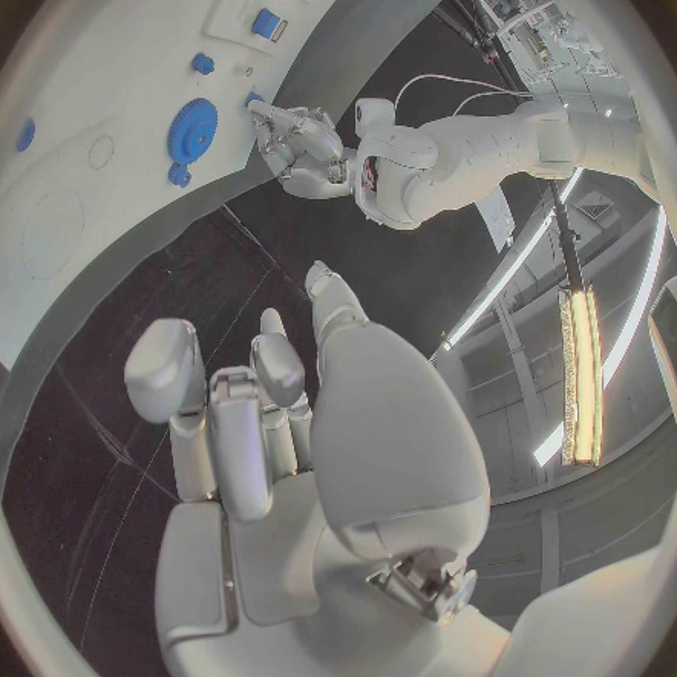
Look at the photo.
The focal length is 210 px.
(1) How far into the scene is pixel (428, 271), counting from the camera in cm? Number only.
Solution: 98.7
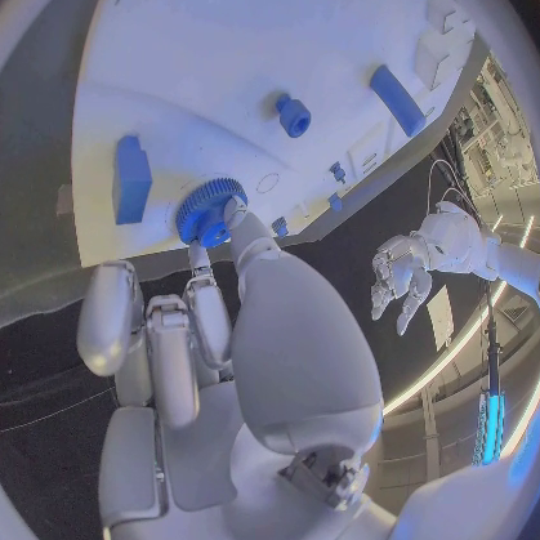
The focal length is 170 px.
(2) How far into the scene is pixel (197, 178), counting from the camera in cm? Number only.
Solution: 9.4
